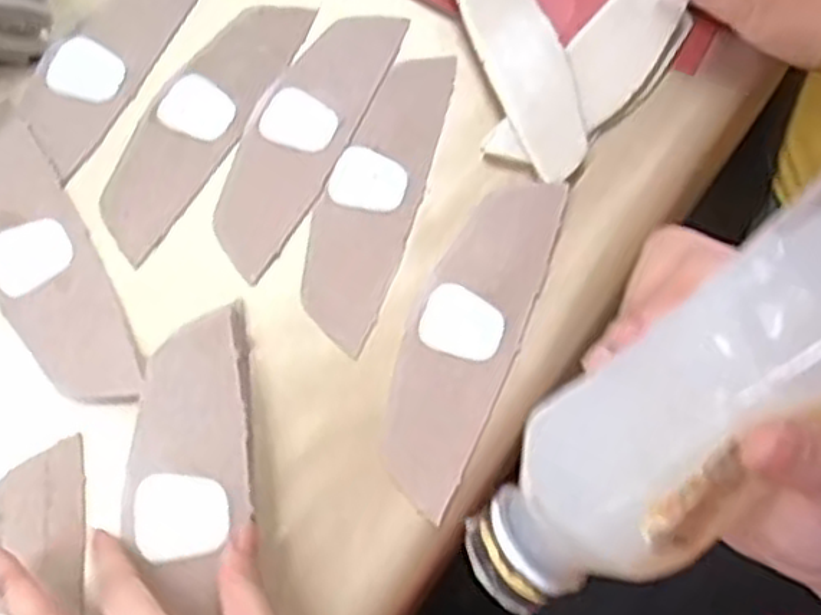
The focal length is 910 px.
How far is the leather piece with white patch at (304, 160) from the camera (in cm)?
49.2
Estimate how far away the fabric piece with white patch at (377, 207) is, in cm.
48.0
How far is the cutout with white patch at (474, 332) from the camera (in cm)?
44.8
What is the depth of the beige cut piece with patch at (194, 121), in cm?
49.4
